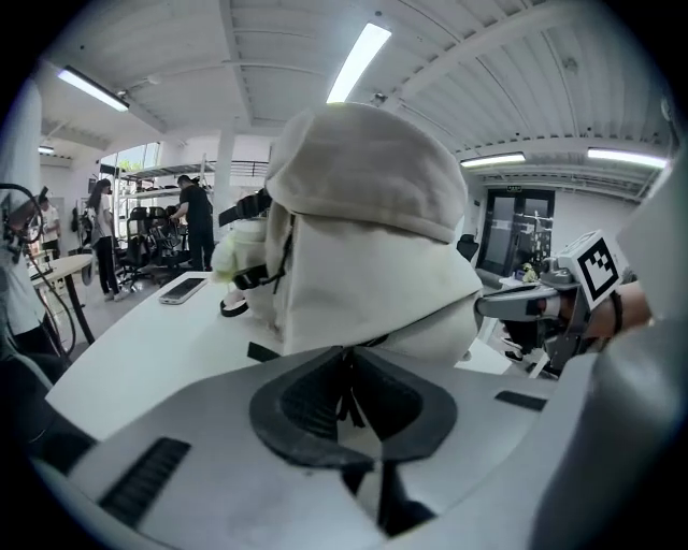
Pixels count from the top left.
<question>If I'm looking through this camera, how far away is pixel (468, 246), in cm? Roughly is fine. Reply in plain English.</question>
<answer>Pixel (468, 246) lies at roughly 259 centimeters from the camera.</answer>
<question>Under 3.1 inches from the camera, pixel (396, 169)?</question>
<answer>No.</answer>
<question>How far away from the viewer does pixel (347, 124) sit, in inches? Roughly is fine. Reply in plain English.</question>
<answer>From the viewpoint of this photo, pixel (347, 124) is 5 inches away.</answer>
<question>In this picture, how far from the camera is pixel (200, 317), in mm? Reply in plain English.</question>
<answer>Looking through the camera, pixel (200, 317) is about 271 millimeters away.</answer>
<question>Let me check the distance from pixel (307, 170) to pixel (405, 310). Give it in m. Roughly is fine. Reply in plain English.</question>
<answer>The real-world distance between pixel (307, 170) and pixel (405, 310) is approximately 0.16 meters.</answer>
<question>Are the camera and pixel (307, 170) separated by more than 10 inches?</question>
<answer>No.</answer>
